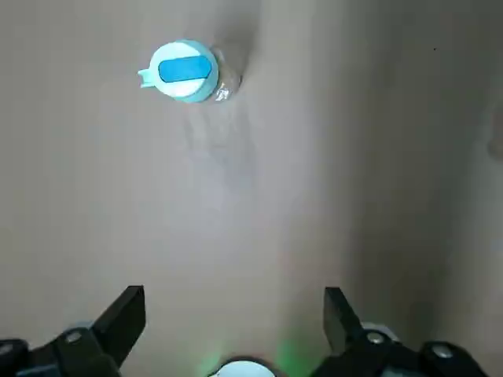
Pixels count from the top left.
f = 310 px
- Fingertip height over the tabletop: 38.7cm.
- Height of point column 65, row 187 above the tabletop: 0.0cm.
